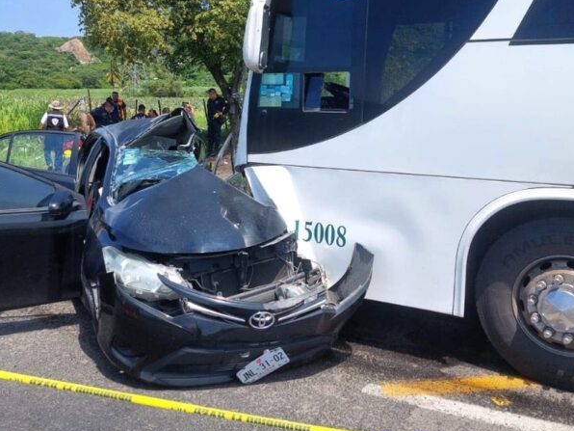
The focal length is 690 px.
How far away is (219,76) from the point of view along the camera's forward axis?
18112mm

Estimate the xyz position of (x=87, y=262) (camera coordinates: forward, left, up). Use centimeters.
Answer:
(478, 141, -33)

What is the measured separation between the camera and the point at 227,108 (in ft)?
57.9

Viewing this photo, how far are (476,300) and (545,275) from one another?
514mm

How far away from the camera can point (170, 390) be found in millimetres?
4136

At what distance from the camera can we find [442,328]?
536 centimetres

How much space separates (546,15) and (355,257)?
187 cm

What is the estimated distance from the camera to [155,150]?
18.0 feet

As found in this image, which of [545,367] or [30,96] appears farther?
[30,96]

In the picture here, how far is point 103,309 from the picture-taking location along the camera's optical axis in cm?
422

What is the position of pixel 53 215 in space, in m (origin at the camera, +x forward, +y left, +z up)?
(4.98, 1.72, 0.00)

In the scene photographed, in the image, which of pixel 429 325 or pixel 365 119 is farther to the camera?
pixel 429 325

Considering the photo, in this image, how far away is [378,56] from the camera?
4447 mm

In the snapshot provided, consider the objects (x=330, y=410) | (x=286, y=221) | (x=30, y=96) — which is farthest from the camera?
(x=30, y=96)

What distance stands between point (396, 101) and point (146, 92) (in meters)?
39.0

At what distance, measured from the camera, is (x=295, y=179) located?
4898 millimetres

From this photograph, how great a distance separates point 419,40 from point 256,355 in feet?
7.13

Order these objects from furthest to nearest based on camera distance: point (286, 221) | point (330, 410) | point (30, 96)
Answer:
point (30, 96) > point (286, 221) > point (330, 410)

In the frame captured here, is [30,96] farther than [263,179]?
Yes

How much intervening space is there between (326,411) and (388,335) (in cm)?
143

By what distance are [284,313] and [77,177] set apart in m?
3.19

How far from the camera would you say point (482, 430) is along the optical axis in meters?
3.68

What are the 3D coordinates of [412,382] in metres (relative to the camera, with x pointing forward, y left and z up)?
(4.33, -0.78, -1.04)
